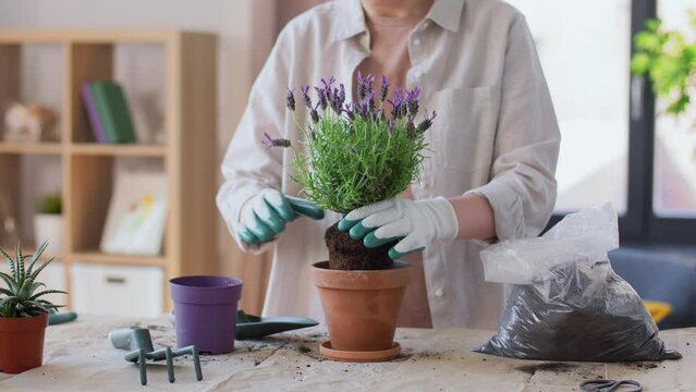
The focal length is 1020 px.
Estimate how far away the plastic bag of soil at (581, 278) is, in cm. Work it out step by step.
Endpoints: (479, 352), (679, 352)
True span: about 29.2 cm
Span in the image = 679 - 479 = 200 px
Distance from the camera = focal length * true span / span in the image = 1020 * 29.2 / 200 = 148.9 cm
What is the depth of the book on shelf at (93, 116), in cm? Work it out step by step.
Endpoints: (84, 82), (102, 143)
True span: about 21.9 cm
Span in the image = sqrt((102 - 84)^2 + (143 - 82)^2) = 64 px
Distance from the camera = focal length * true span / span in the image = 1020 * 21.9 / 64 = 349.0 cm
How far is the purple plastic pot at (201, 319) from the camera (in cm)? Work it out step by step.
Endpoints: (205, 275), (205, 353)
True span: about 11.8 cm
Span in the image = 353 - 275 = 78 px
Distance from the camera = focal length * true span / span in the image = 1020 * 11.8 / 78 = 154.3 cm
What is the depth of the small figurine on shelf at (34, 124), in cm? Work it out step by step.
Endpoints: (3, 119), (58, 119)
True span: about 19.9 cm
Span in the image = 58 - 3 = 55 px
Distance from the camera = focal length * true span / span in the image = 1020 * 19.9 / 55 = 369.1 cm
